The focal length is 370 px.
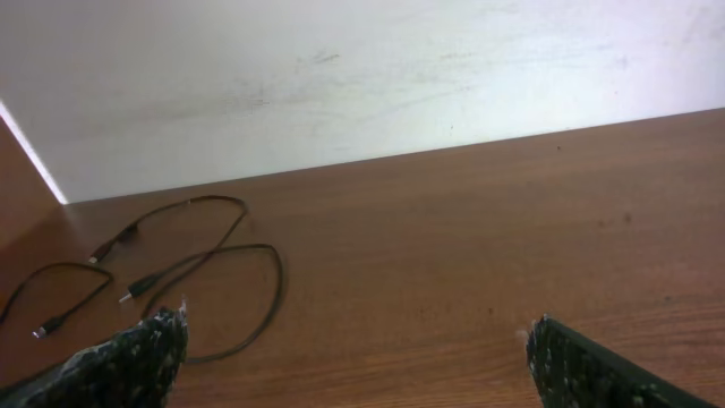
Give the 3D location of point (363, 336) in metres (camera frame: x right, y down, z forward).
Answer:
(0.000, 0.110, 0.308)

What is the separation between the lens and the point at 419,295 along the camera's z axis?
1.116 feet

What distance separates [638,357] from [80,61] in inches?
29.70

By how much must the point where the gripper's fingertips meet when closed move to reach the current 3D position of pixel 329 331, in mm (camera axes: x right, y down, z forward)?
(-29, 76, 223)

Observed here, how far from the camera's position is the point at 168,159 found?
0.628 metres

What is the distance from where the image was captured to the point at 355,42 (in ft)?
1.781

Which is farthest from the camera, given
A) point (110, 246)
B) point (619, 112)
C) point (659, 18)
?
point (619, 112)

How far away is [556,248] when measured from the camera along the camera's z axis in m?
0.367

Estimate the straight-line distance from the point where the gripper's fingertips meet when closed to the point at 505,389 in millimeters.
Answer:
207

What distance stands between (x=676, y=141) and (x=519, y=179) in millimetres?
252

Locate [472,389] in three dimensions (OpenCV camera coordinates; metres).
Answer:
(0.076, 0.129, 0.255)

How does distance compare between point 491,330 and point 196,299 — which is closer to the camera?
point 491,330

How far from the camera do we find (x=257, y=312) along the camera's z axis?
0.350m

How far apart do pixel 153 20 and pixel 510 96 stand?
21.55 inches

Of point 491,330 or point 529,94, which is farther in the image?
point 529,94

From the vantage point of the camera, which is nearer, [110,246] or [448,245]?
[448,245]

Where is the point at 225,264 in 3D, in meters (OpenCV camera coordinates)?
(-0.159, 0.069, 0.425)

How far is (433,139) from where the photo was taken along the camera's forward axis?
24.41 inches

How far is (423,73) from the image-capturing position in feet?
1.857

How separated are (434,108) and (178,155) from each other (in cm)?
43.7

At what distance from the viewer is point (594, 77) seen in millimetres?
574

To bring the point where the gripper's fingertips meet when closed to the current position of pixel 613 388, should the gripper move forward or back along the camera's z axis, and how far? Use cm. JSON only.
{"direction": "back", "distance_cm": 2.8}

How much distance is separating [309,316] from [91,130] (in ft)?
1.734

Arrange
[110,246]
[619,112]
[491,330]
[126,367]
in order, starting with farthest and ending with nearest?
[619,112] → [110,246] → [491,330] → [126,367]

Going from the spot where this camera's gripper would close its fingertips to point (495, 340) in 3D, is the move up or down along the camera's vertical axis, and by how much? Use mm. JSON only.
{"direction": "down", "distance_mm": 72}

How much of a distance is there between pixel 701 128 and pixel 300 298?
2.086 feet

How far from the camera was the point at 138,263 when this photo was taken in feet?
1.484
